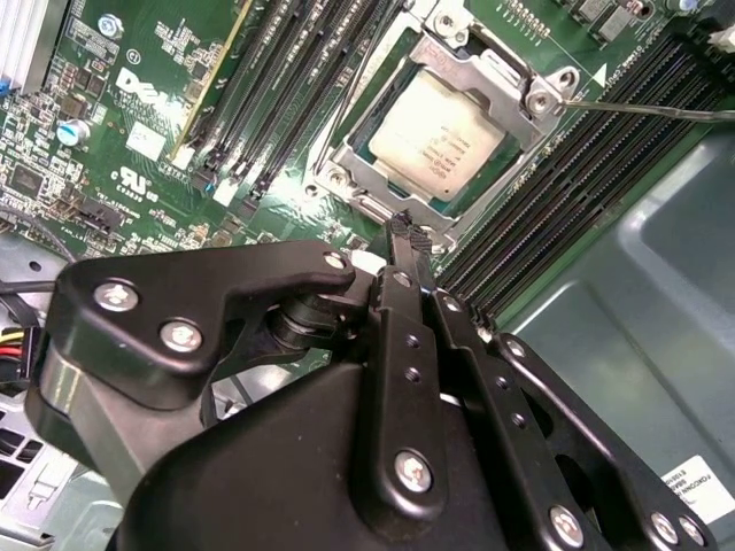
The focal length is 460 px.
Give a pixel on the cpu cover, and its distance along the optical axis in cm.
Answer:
(487, 60), 16.2 cm

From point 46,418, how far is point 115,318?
0.084 ft

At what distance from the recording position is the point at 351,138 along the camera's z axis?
0.179 meters

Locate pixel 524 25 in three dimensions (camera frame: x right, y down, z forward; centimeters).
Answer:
(5.7, -9.0, 16.3)

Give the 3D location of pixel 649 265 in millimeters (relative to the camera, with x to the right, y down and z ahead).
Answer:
(113, -3, 180)

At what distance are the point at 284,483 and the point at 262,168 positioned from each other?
149mm

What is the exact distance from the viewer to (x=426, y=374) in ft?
0.285

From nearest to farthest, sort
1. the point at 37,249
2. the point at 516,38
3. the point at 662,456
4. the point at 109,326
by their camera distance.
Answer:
the point at 109,326
the point at 662,456
the point at 516,38
the point at 37,249

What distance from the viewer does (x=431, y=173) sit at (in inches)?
7.29

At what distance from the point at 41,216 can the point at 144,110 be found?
0.073m

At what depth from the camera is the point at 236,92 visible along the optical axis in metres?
0.171

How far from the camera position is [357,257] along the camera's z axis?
13.8 centimetres

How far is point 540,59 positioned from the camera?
0.168 metres

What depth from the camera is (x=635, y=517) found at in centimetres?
8.1

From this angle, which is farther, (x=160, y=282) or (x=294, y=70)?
(x=294, y=70)

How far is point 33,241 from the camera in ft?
0.679

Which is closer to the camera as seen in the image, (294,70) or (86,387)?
(86,387)

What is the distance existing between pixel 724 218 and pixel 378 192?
0.130 m
